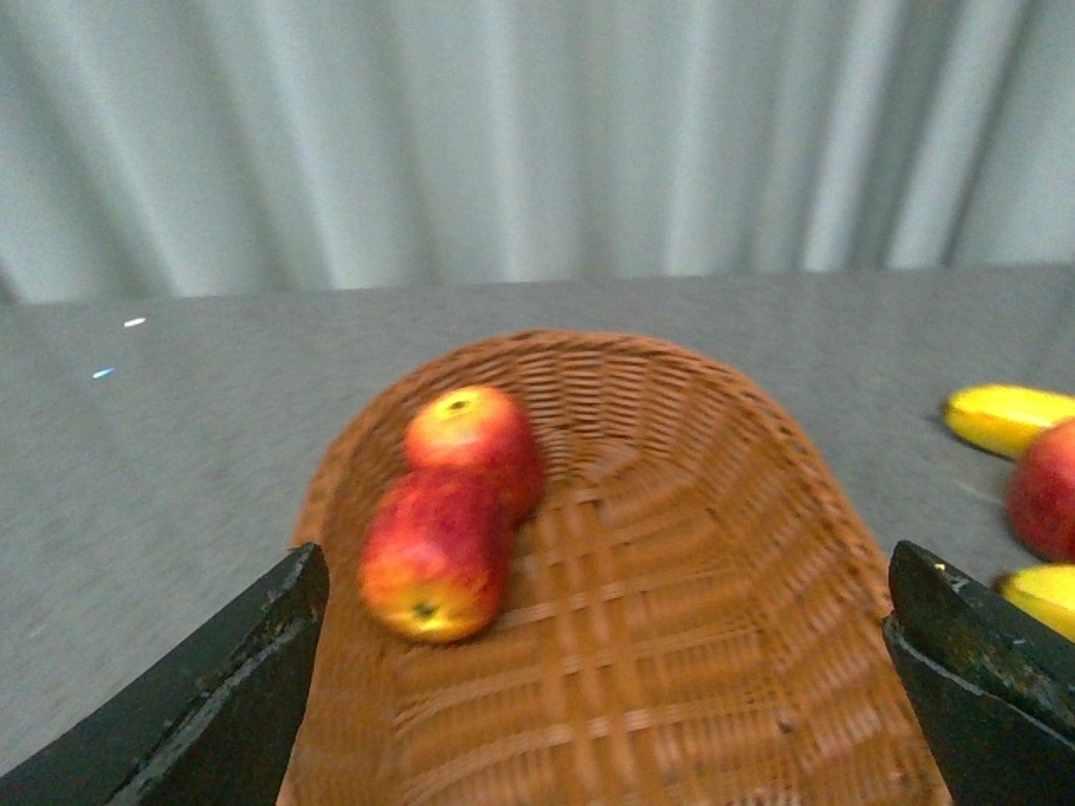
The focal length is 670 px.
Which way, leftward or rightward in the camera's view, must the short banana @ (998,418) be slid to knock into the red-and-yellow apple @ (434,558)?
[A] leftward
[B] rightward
[A] leftward
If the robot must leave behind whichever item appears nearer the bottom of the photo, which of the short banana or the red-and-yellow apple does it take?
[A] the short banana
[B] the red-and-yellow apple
[A] the short banana
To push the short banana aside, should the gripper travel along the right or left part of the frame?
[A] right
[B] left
[A] right
